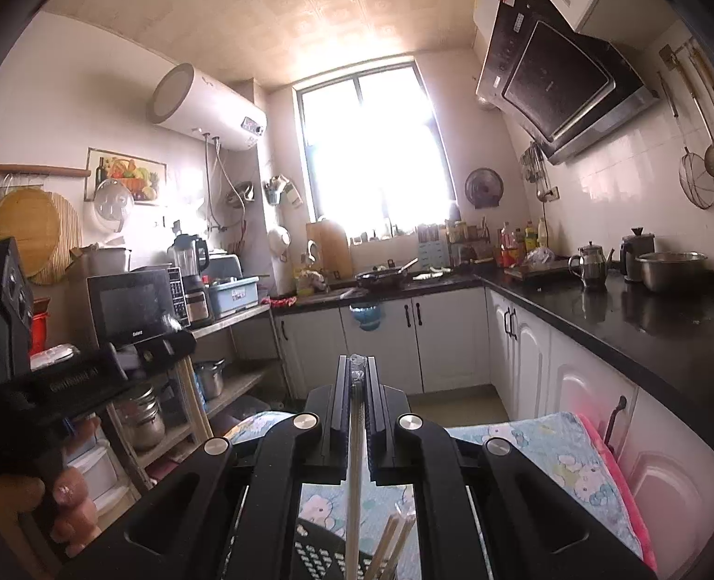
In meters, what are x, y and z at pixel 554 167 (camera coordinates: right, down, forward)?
(1.138, -0.715, 1.247)

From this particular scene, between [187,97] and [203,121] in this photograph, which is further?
[203,121]

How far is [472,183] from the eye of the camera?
6.062 feet

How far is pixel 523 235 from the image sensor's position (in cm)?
161.0

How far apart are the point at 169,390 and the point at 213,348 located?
51.9 cm

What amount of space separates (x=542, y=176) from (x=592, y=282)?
3.480 feet

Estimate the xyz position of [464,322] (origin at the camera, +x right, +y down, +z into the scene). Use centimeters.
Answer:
(58.8, 17.7, 147.8)

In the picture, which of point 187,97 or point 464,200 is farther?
point 464,200

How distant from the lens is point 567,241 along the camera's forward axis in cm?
129.3

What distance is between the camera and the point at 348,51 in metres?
1.775

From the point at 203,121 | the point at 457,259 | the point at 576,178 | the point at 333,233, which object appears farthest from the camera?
the point at 333,233

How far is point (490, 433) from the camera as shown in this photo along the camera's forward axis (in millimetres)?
462

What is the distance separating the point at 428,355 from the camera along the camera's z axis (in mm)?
1550

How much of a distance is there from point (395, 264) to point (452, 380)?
0.936 m

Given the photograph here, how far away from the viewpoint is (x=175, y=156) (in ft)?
4.585

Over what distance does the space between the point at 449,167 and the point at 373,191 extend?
0.626m

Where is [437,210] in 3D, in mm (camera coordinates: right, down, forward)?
(609, -605, 2046)

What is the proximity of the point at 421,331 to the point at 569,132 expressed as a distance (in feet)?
4.239

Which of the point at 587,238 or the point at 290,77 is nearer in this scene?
the point at 587,238

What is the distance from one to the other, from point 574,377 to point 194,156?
7.310 feet

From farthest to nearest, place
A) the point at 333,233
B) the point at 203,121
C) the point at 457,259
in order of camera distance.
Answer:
the point at 333,233
the point at 457,259
the point at 203,121

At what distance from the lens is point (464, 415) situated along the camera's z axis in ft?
4.330

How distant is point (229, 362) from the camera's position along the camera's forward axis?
1.725 m
